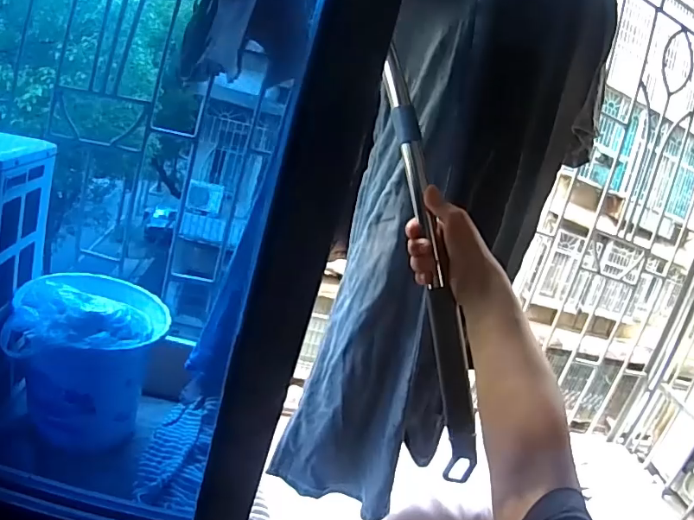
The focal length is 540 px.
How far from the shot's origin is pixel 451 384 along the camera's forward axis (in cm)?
53.1

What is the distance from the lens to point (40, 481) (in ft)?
1.96

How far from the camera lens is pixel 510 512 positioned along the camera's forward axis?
1.110 ft

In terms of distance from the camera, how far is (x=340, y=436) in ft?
2.60

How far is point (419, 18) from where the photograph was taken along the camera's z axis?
2.359 ft

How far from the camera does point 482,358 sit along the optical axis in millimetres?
457

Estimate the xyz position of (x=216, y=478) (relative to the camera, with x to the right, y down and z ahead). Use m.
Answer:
(-0.150, 0.256, 0.575)

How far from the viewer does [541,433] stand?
358 mm

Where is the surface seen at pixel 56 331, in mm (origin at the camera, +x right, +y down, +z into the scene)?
(-442, 108, 724)

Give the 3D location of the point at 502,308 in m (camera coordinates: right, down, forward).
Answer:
(0.141, 0.043, 0.467)

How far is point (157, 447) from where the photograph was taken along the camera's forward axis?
35.68 inches

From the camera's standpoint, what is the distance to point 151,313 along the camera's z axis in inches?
36.12
